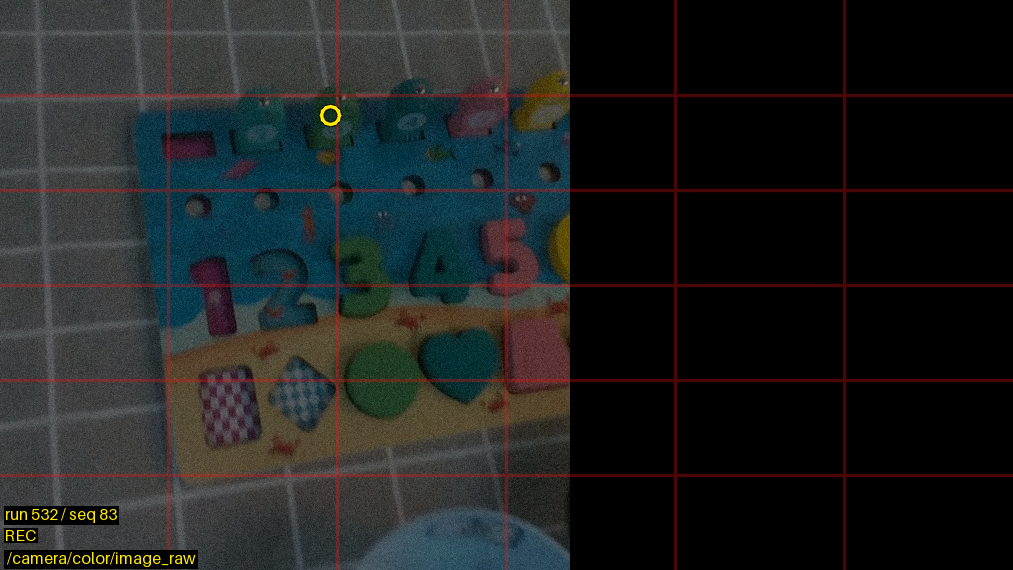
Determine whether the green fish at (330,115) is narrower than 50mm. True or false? True
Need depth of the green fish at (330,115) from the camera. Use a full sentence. Along the camera's viewing axis, the green fish at (330,115) is 364mm out.
